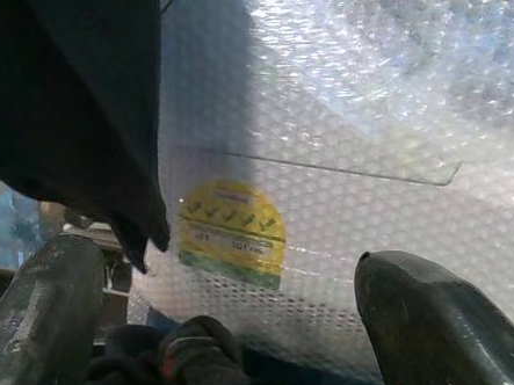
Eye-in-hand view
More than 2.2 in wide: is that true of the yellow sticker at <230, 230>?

Yes.

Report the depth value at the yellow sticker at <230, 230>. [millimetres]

Approximately 339 mm.

